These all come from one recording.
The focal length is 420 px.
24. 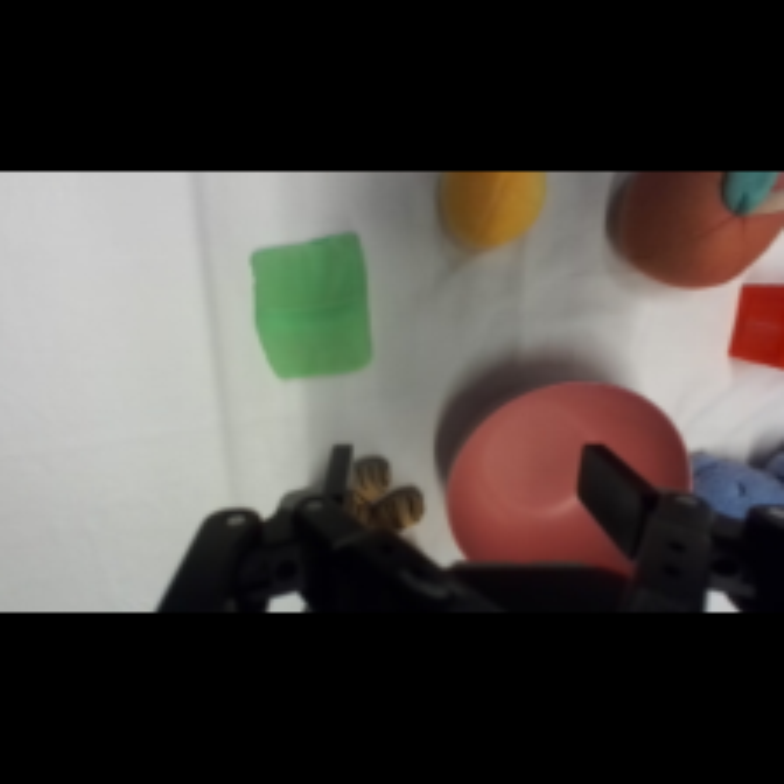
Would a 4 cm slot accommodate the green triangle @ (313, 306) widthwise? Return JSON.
{"result": false}

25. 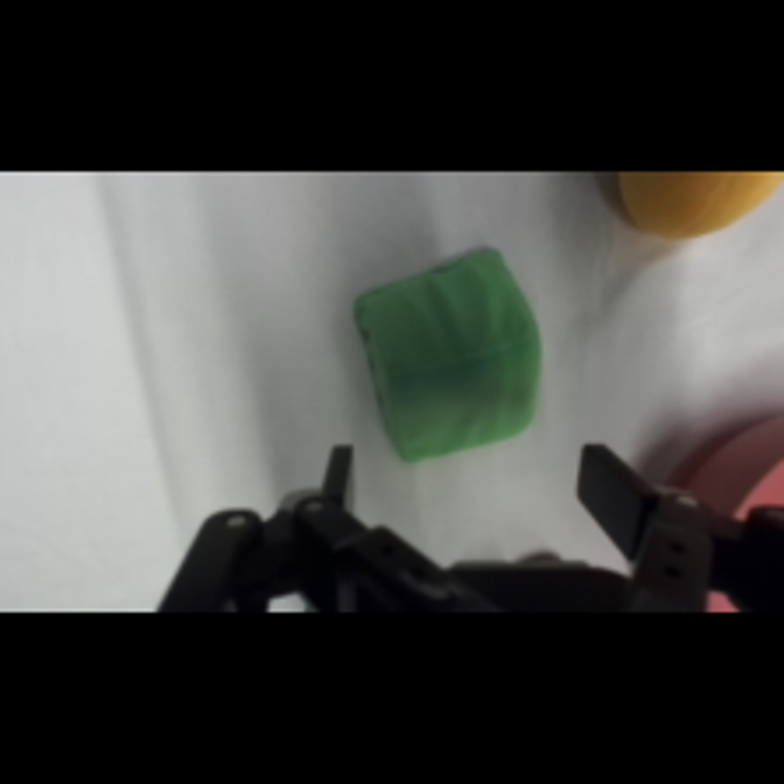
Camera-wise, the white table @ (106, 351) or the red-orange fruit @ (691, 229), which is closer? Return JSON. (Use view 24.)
{"result": "red-orange fruit"}

